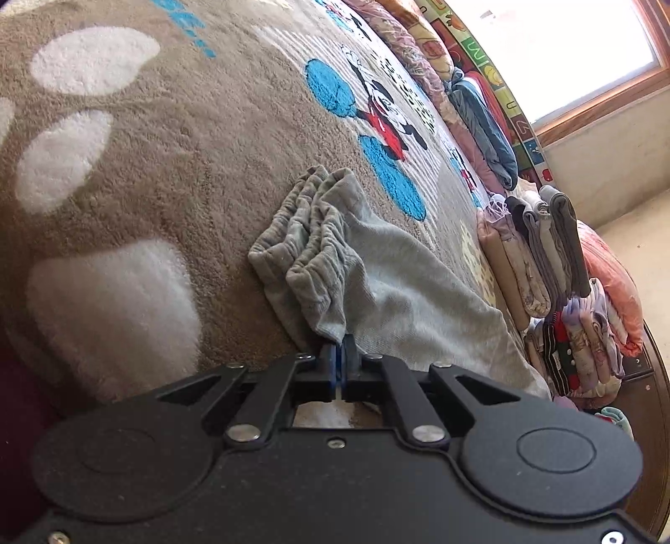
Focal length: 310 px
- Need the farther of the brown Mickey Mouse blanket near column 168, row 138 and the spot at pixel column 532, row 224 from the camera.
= spot at pixel column 532, row 224
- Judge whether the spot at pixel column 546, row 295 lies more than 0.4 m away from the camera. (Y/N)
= Y
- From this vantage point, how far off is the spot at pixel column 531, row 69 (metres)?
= 1.335
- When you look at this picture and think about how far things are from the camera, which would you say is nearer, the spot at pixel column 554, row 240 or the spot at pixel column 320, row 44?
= spot at pixel column 320, row 44
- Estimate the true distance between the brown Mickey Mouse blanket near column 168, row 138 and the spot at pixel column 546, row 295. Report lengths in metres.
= 0.702
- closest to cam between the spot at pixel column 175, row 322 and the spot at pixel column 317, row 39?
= spot at pixel column 175, row 322
